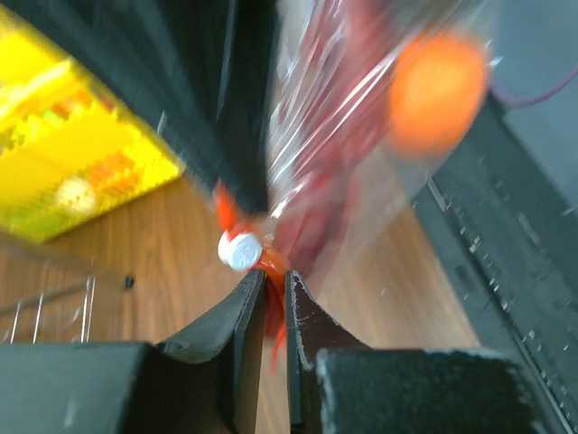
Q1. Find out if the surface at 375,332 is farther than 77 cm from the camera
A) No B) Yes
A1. A) No

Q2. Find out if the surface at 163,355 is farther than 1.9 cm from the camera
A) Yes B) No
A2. A) Yes

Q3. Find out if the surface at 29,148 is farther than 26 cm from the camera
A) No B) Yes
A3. B) Yes

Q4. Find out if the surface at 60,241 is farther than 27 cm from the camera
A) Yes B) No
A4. A) Yes

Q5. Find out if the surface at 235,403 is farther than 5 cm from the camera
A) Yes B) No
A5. A) Yes

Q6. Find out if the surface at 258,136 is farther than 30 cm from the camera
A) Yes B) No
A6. B) No

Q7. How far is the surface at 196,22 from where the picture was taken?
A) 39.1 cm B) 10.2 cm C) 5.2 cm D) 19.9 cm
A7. B) 10.2 cm

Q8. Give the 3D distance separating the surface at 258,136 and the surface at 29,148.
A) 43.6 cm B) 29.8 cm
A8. A) 43.6 cm

